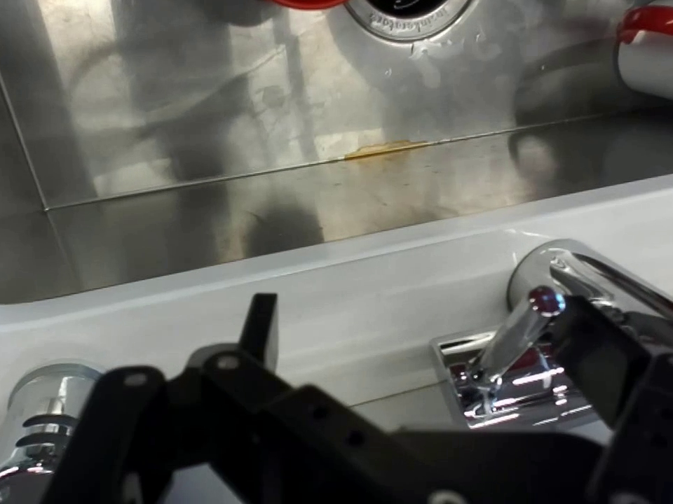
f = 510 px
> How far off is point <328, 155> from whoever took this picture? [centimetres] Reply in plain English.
Point <328, 155> is at a depth of 40 centimetres.
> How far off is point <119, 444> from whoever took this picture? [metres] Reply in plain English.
Point <119, 444> lies at roughly 0.09 metres from the camera.
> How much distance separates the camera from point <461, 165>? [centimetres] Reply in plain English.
In camera coordinates, point <461, 165> has a depth of 36 centimetres.
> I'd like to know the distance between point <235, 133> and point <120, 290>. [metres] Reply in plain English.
The actual distance between point <235, 133> and point <120, 290> is close to 0.18 metres.
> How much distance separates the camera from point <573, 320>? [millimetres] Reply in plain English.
From the lens, point <573, 320> is about 150 millimetres away.
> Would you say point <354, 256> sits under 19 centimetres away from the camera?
no
